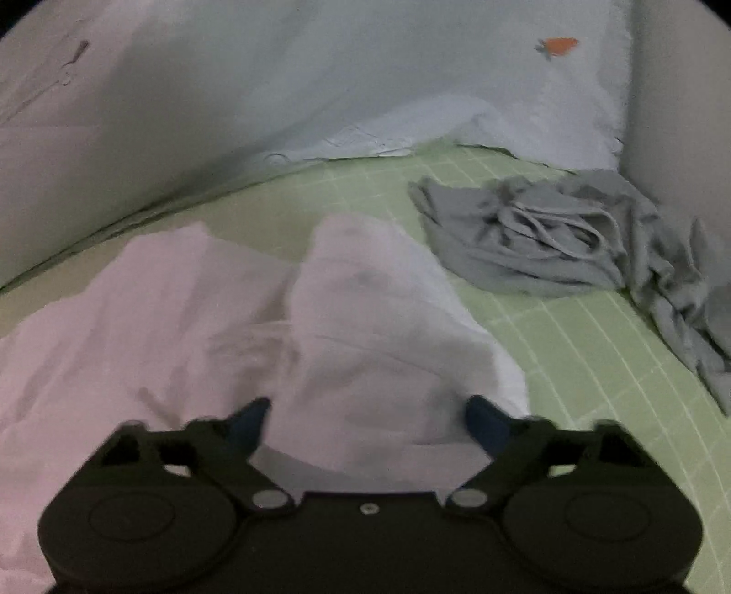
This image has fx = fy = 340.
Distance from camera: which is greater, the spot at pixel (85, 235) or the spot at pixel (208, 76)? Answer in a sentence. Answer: Seen from the camera, of the spot at pixel (85, 235) and the spot at pixel (208, 76) the further one is the spot at pixel (85, 235).
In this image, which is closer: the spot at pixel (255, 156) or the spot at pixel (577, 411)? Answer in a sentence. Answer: Out of the spot at pixel (255, 156) and the spot at pixel (577, 411), closest to the camera is the spot at pixel (577, 411).
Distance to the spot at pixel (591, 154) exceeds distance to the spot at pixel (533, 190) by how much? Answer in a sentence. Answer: In this image, the spot at pixel (591, 154) is behind the spot at pixel (533, 190) by roughly 0.080 m.
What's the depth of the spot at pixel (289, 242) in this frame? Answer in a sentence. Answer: The spot at pixel (289, 242) has a depth from the camera of 0.268 m.
